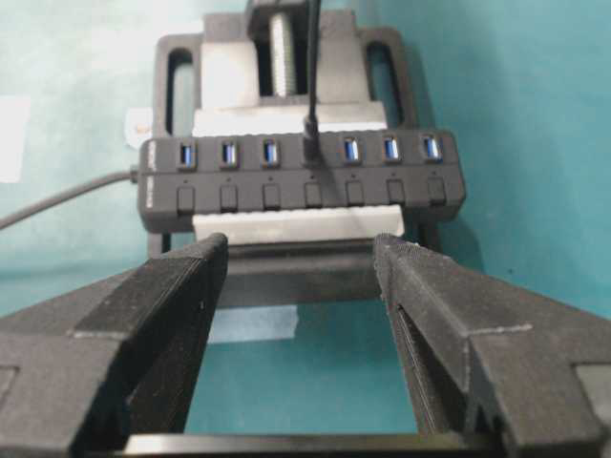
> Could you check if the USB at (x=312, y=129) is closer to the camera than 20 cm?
nope
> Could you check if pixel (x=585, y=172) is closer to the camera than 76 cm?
yep
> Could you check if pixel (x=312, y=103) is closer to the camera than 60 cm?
yep
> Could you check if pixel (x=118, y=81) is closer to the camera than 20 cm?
nope
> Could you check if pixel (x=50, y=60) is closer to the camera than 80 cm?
yep
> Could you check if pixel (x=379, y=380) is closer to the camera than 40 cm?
yep
